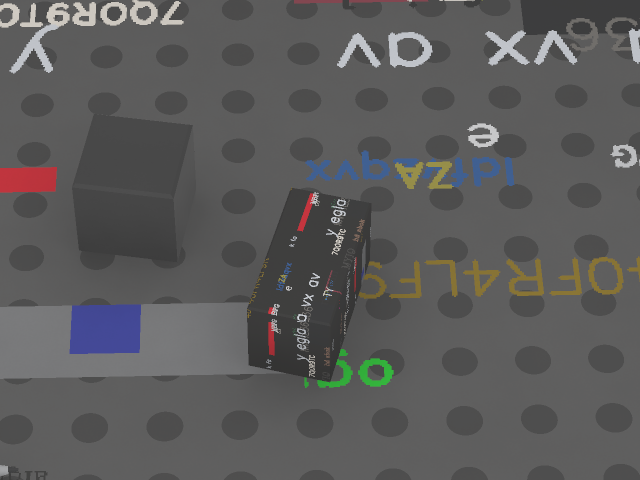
Question: Can you estimate how far the block @ [134, 187] is from the box @ [309, 284]?
Answer: 9 centimetres

Question: Can you estimate how far the point at [259, 285] is from the point at [209, 276]?
Answer: 6 centimetres

Question: Can you estimate how far the point at [137, 218] is from the point at [326, 226]?
Answer: 8 centimetres

Question: Can you estimate how far the point at [120, 129] is from the point at [138, 231]?
Answer: 4 centimetres

Question: Could you estimate how far the block @ [134, 187] is from the camera?
Answer: 101 centimetres

Question: Say whether the box @ [309, 284] is located less than 51 centimetres from the camera that shot this.
Answer: No

Question: distance camera the point at [326, 226]
Answer: 100 centimetres

Question: distance from camera to the point at [120, 129]?
Answer: 103 centimetres

